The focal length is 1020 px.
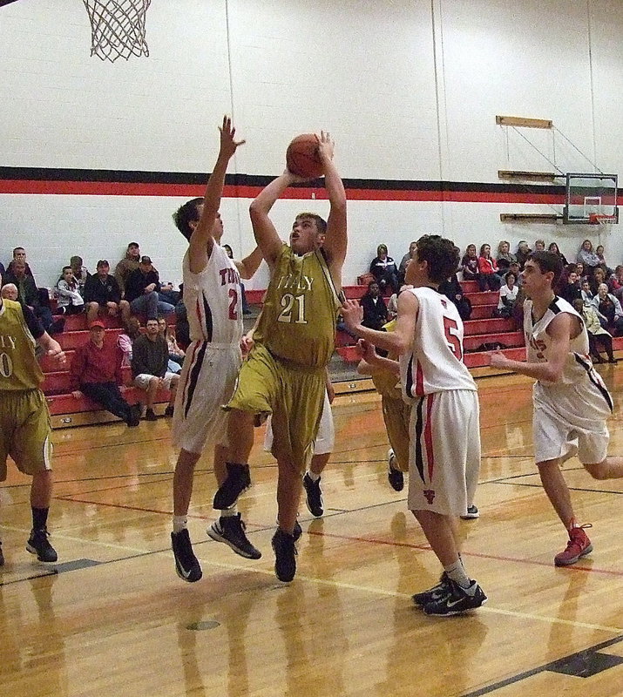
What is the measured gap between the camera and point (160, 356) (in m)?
13.4

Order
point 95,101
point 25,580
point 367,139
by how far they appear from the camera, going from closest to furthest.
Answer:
point 25,580 → point 95,101 → point 367,139

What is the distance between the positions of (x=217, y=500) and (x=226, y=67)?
1341cm

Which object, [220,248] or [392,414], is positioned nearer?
[220,248]

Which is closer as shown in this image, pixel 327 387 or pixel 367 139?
pixel 327 387

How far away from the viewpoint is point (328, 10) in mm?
18250

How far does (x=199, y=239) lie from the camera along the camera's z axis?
4.79 meters

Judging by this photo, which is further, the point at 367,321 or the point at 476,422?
the point at 367,321

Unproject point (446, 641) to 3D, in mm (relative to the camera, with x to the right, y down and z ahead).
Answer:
(527, 1145, 3967)

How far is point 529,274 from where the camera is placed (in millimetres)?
5195

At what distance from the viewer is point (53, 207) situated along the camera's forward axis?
49.3ft

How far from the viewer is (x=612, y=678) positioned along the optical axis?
11.3 ft

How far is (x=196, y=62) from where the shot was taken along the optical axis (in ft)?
54.2

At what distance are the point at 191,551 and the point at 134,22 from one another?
24.4ft

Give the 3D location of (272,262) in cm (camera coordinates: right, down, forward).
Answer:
(-18, -40, 479)

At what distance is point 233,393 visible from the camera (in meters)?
4.85

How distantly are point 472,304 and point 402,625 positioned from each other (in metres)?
15.4

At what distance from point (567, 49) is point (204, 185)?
383 inches

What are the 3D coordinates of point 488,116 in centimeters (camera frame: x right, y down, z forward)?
(359, -471, 2061)

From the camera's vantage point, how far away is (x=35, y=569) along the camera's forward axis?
5.58 m

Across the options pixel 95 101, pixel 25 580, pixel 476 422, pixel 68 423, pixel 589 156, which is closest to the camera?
pixel 476 422

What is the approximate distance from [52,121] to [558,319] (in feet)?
38.2

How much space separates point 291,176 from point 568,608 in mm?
2318
